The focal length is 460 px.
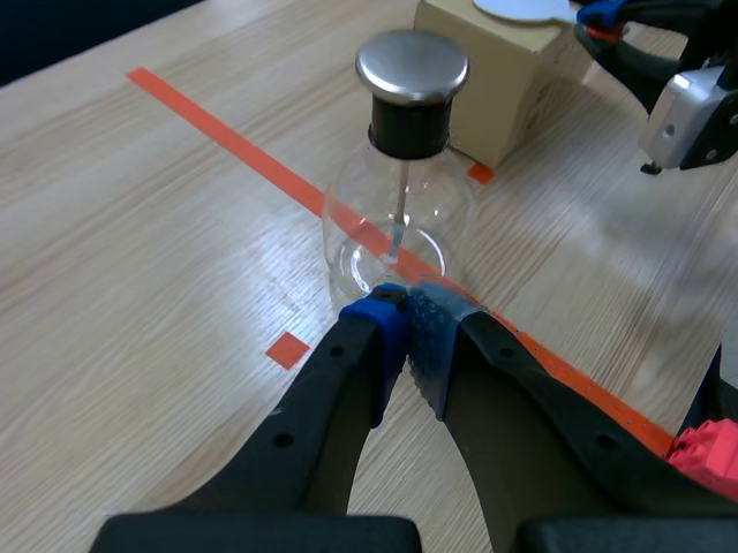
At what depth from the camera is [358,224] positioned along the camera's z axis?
0.809 ft

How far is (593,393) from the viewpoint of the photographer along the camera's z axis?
0.28 m

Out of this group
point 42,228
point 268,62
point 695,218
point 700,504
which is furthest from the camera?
point 268,62

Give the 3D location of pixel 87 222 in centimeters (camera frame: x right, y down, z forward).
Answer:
(-21.3, -4.7, 33.4)

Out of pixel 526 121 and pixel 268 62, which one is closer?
pixel 526 121

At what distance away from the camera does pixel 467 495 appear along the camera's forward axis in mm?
243

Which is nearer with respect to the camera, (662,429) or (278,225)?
(662,429)

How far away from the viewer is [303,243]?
13.02 inches

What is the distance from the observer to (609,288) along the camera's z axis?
31.9 cm

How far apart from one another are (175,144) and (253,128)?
2.60 inches

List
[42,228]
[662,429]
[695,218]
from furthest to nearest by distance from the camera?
1. [695,218]
2. [42,228]
3. [662,429]

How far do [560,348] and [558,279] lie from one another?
55 millimetres

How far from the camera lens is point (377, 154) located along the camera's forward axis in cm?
22.4

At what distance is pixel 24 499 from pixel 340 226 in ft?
0.72

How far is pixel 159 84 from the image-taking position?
425 mm

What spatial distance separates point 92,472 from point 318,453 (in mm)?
245

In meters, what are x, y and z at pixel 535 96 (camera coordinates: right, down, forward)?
(0.125, -0.146, 0.345)

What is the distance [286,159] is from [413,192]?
18.1 centimetres

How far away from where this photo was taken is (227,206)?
346mm

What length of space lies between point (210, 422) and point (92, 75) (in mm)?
372

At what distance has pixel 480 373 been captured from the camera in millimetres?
84

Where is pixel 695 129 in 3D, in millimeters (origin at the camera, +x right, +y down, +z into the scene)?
(165, -80, 229)

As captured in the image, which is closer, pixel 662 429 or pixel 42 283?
pixel 662 429
